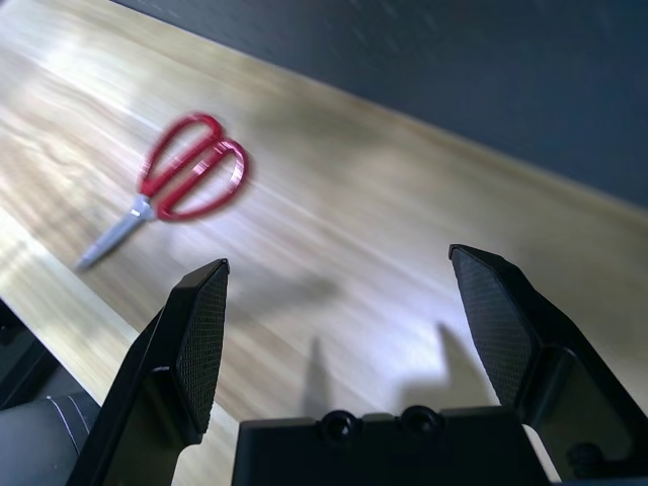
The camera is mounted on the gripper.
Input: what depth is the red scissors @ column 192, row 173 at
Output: 0.30 meters.
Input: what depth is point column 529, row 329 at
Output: 0.08 meters.
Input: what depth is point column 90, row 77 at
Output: 0.37 meters.
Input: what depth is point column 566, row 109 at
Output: 0.19 meters.
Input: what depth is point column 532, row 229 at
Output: 0.23 meters.
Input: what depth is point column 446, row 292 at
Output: 0.23 meters.
